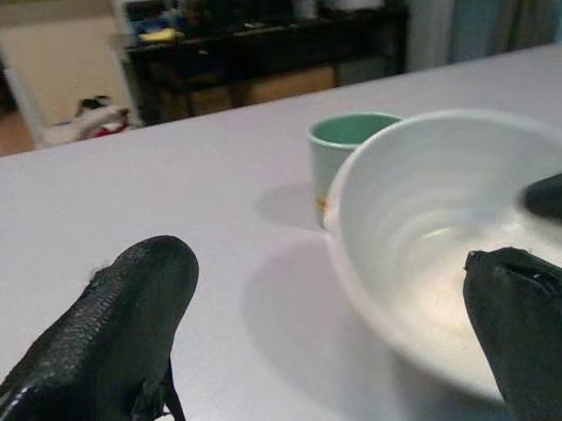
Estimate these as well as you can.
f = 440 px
- If you measured straight from the surface at (373,392) to the bowl seen at (450,246) with a ruler, what would you get? A rough figure will do. Use a full sentence.
- A string stretched from the surface at (373,392) to the bowl seen at (450,246) would measure 97mm.
- Kindly provide the distance between the surface at (451,144) and the surface at (118,339). A rough figure will do. Use a full sentence.
- The straight-line distance between the surface at (451,144) and the surface at (118,339) is 236mm.
- Distance of the surface at (400,236) relative to the surface at (385,386)? A rough figure will do. Use a full sentence.
- The surface at (385,386) and the surface at (400,236) sit about 85mm from each other.
- What's the camera's distance to the surface at (451,144)? A rough figure will do. Use a full sentence.
- The range from the camera to the surface at (451,144) is 256mm.
- between the surface at (346,373) and the surface at (243,302) which is further from camera
Use a full sentence.
- Looking at the surface at (346,373) and the surface at (243,302), the one further back is the surface at (243,302).
